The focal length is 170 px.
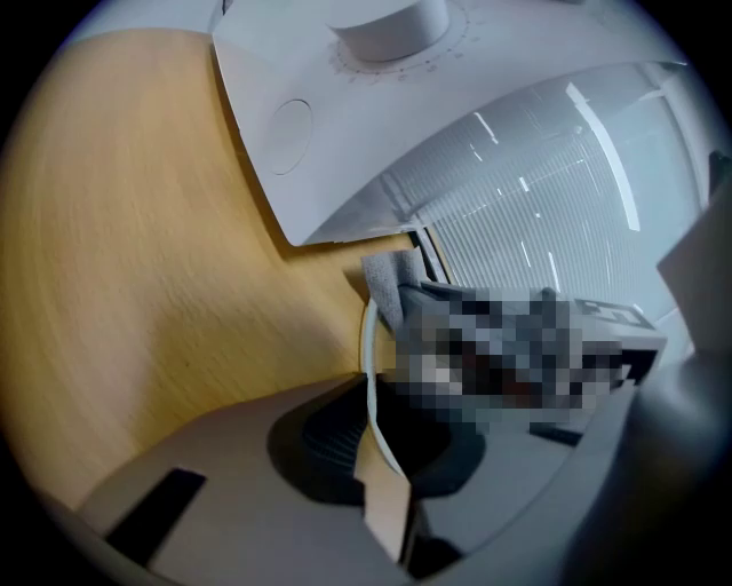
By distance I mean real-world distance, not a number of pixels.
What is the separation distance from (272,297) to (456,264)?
0.78 meters

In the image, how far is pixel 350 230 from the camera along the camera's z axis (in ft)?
0.33

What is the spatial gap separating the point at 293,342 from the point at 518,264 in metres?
0.84

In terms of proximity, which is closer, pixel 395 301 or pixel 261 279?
pixel 261 279

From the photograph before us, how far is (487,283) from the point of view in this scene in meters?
0.67

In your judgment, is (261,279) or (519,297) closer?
(261,279)

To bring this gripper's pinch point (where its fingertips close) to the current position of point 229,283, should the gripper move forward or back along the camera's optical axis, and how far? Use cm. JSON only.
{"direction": "back", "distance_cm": 3.9}

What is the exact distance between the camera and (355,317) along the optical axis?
0.431 feet

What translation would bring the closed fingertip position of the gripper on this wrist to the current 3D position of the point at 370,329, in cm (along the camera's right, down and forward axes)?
(-0.6, -2.4, 2.3)

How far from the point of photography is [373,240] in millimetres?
195

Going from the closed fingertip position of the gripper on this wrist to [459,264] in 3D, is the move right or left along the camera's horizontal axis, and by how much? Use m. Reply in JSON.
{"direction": "right", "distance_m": 0.397}

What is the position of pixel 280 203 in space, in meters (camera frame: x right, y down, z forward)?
(-0.042, -0.044, 0.074)

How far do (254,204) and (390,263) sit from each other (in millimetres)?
114

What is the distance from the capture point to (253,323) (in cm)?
7.4

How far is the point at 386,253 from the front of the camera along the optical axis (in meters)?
0.15

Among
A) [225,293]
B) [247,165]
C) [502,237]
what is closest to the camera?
[225,293]

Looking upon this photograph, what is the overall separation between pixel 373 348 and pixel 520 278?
79.5 cm

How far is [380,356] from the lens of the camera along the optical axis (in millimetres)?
136

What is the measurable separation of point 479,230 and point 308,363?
77.4cm

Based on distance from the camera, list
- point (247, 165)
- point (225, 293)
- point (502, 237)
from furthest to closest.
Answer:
point (502, 237), point (247, 165), point (225, 293)

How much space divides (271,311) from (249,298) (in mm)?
13

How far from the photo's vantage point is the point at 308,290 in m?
0.11

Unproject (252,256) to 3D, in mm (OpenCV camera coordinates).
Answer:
(-63, -19, 84)

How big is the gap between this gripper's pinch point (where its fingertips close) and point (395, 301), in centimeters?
5.8

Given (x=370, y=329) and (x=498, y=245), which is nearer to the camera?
(x=370, y=329)

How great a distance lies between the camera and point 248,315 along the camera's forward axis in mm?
74

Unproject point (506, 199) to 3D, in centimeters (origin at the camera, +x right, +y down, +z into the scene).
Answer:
(53.7, -35.8, 51.4)
